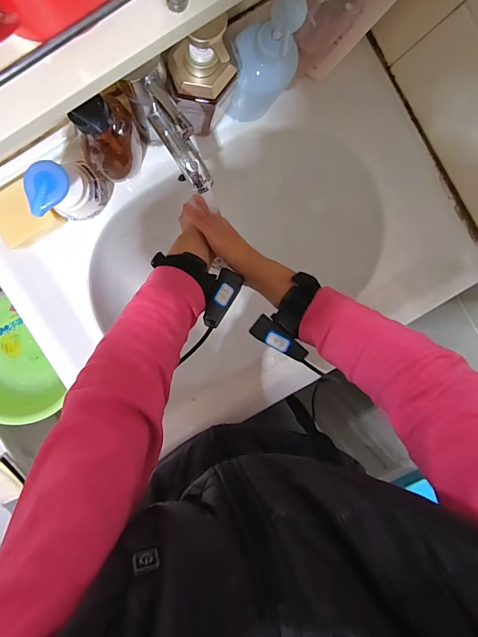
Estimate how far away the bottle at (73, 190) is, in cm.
43.5
